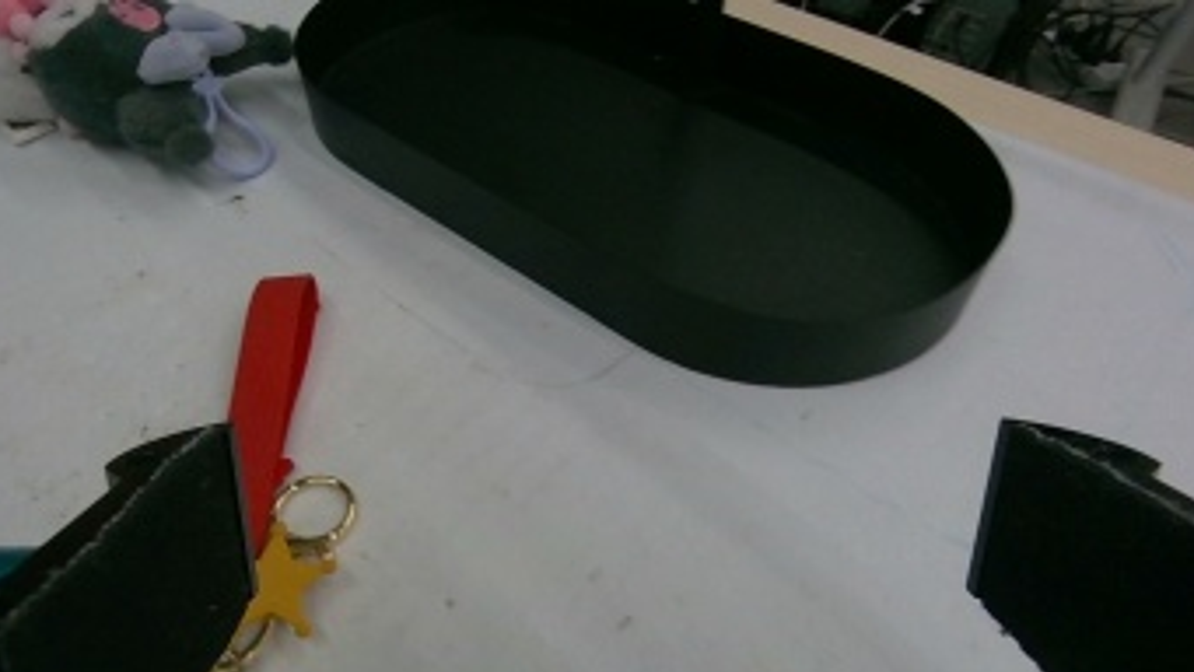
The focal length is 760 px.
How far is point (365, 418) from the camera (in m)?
0.230
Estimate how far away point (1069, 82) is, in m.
1.425
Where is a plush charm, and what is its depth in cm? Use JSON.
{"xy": [127, 57], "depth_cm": 28.5}
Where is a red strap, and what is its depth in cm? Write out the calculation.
Location: (285, 299)
Opposite edges: (233, 407), (288, 417)
Span in pixels = √((288 - 233)² + (417 - 407)²) = 56 px
True span ≈ 1.7 cm
Distance = focal length × true span / span in pixels = 760 × 1.7 / 56 = 23.1 cm
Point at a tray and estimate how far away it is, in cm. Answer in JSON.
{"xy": [723, 183], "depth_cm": 29.7}
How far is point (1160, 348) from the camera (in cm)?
24.3
